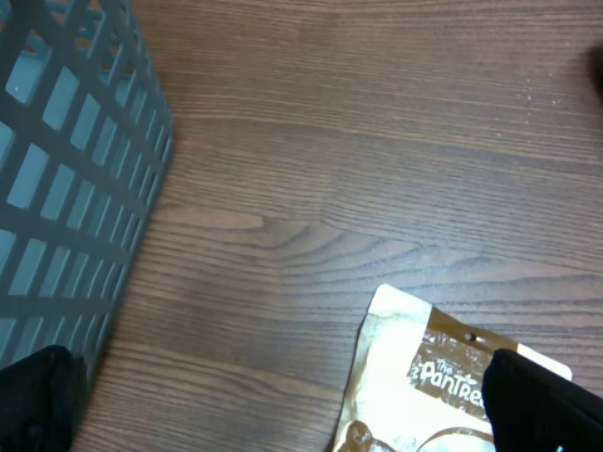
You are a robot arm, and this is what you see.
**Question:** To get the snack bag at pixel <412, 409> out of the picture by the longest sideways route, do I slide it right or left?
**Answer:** Left

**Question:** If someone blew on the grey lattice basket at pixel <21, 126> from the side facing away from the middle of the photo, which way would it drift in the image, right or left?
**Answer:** Right

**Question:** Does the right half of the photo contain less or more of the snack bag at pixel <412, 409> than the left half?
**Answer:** More

